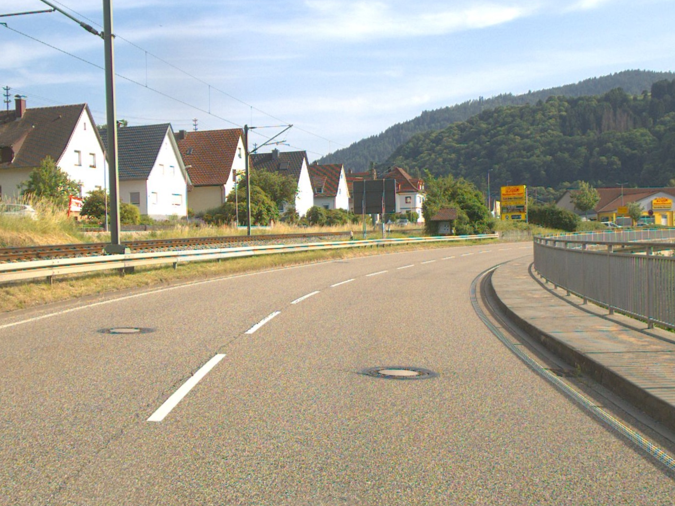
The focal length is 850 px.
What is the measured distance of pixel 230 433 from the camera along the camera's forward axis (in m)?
6.41

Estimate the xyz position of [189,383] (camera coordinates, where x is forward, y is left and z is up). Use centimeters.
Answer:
(843, 145, -123)

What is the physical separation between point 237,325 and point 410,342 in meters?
3.14

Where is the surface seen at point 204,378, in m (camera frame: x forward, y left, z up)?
(8.73, 1.36, -1.22)

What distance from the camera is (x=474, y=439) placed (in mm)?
6433

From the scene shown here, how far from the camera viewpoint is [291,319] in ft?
48.5

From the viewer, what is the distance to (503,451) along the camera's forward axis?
6.06m

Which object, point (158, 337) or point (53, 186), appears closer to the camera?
point (158, 337)

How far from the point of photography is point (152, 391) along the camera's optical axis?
797cm

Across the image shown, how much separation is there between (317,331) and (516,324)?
3.86 meters

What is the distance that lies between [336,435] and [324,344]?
526 cm

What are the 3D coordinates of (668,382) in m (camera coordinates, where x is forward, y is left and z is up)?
(8.09, -3.12, -1.16)

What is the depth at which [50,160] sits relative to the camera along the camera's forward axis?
6325 centimetres

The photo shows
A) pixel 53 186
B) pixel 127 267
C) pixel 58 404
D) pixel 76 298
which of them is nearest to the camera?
pixel 58 404

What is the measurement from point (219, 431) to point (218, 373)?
105 inches

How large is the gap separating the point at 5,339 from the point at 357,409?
5.96 meters

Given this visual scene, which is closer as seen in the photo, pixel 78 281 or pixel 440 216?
pixel 78 281

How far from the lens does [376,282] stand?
26.5m

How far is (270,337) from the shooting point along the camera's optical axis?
12.2 metres

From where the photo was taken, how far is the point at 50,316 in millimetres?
14350

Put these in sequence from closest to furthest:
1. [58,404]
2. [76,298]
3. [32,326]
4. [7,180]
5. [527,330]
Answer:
1. [58,404]
2. [32,326]
3. [527,330]
4. [76,298]
5. [7,180]

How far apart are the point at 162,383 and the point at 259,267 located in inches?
934

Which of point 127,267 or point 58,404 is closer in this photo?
point 58,404
